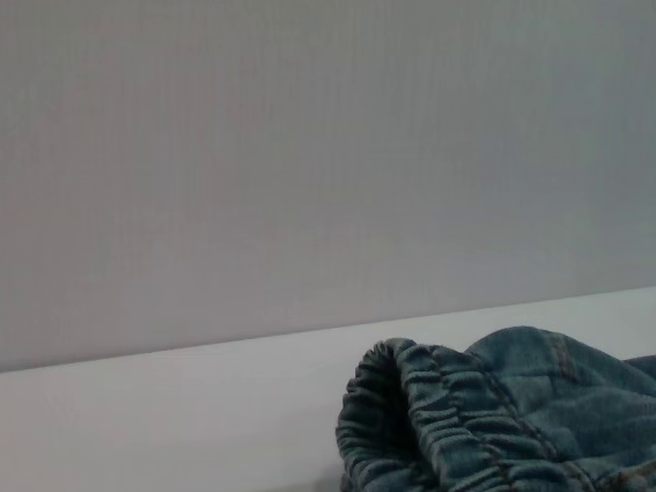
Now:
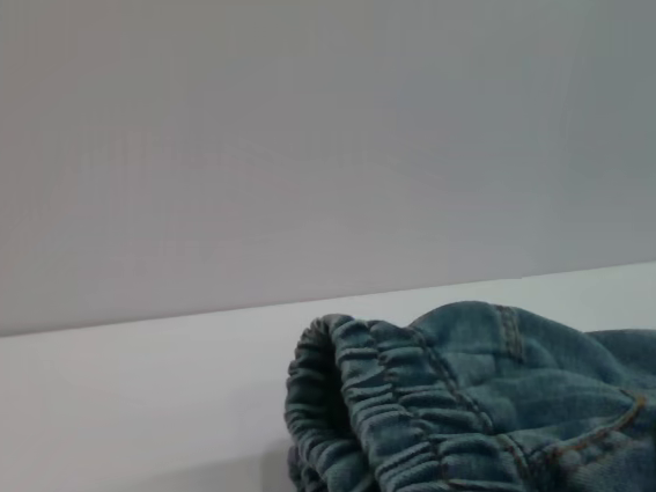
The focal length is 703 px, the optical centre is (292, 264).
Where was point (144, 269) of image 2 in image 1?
[183, 299]
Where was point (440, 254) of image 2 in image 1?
[470, 279]
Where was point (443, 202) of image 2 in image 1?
[472, 228]
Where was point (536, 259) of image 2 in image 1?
[564, 282]
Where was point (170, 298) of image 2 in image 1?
[208, 327]
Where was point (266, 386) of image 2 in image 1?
[308, 413]
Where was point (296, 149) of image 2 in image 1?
[329, 181]
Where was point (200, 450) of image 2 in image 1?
[249, 478]
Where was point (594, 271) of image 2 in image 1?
[622, 293]
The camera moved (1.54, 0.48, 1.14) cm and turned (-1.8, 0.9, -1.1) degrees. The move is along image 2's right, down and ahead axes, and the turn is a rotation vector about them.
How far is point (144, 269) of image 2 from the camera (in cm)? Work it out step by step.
Same point in image 1: (183, 299)
Lens distortion: small
Without the rotation = (183, 299) rotated by (1.8, -0.9, 1.1) degrees = (171, 275)
Parallax in x = 171 - 144 = 27 px
Pixels from centre = 171 - 292 = -121 px
Depth = (focal length * move right - pixels from centre * move ahead) / parallax = (703 * 1.54 - (-121) * 1.14) / 27 = (1082.62 - (-137.94)) / 27 = 1220.56 / 27 = 45.2 cm
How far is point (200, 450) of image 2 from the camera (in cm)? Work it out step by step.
Same point in image 1: (249, 478)
Lens distortion: small
Without the rotation = (249, 478) rotated by (1.8, -0.9, 1.1) degrees = (234, 453)
Parallax in x = 234 - 200 = 34 px
Pixels from centre = 234 - 292 = -58 px
Depth = (focal length * move right - pixels from centre * move ahead) / parallax = (703 * 1.54 - (-58) * 1.14) / 34 = (1082.62 - (-66.12)) / 34 = 1148.74 / 34 = 33.8 cm
